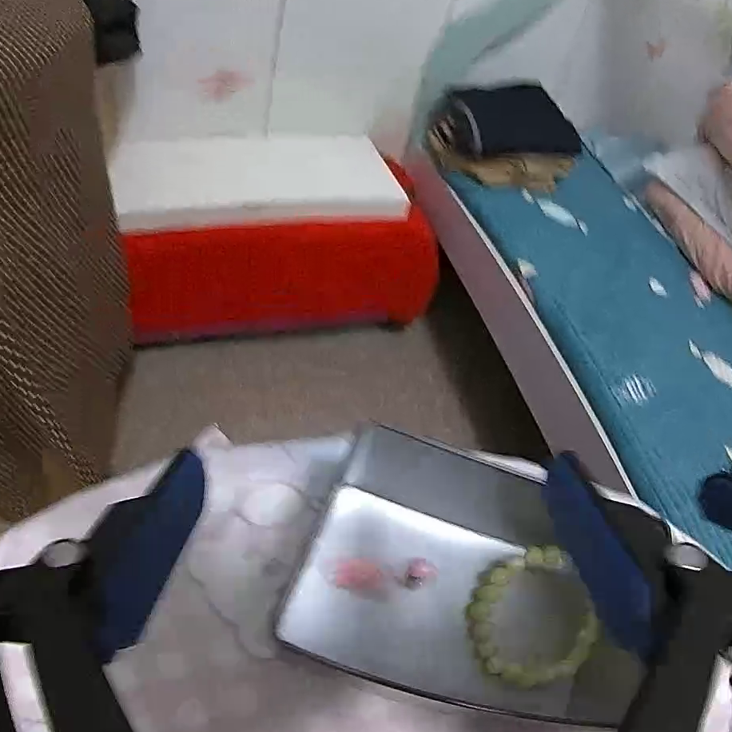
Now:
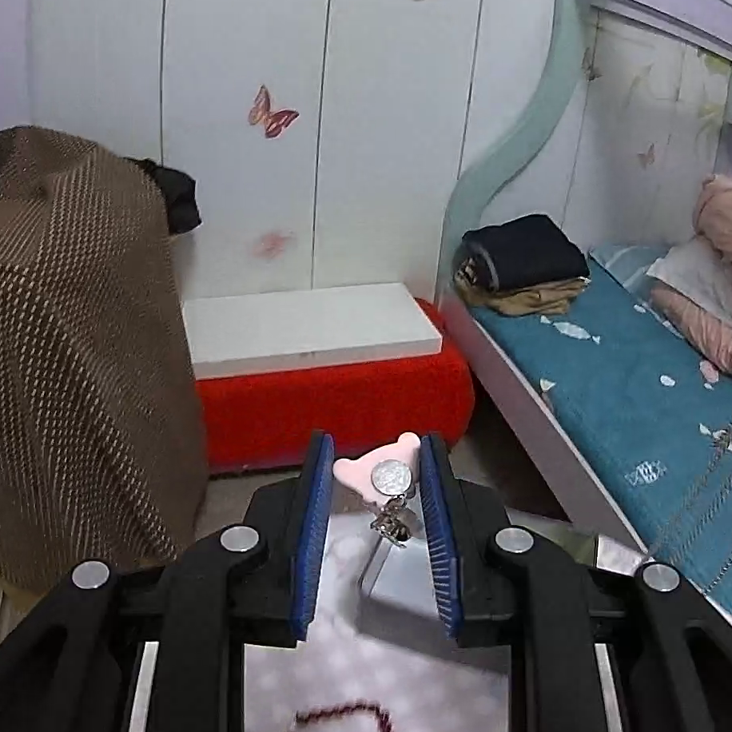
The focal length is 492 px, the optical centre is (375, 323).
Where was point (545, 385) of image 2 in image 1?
[525, 270]
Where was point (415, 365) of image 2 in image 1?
[376, 228]
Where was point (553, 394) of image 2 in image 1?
[533, 281]
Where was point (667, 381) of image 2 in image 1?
[656, 288]
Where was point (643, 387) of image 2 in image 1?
[631, 290]
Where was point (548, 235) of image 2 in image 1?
[541, 107]
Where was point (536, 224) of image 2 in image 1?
[528, 95]
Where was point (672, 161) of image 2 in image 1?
[681, 59]
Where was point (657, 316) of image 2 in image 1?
[647, 214]
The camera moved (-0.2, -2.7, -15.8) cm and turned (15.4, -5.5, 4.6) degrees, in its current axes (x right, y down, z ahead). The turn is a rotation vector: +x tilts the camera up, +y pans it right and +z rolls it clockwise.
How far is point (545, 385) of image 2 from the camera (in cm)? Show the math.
In image 1: (525, 270)
Lens distortion: too large to triangulate
Estimated depth ≈ 101.0 cm
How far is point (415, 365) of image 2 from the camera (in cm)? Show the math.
In image 1: (376, 228)
Lens distortion: small
Corrected for the turn = (376, 228) rotated by (-15.4, 5.5, -4.6) degrees = (421, 360)
Parallax in x = 421 - 415 = 6 px, too small to triangulate
Estimated depth ≈ 117.8 cm
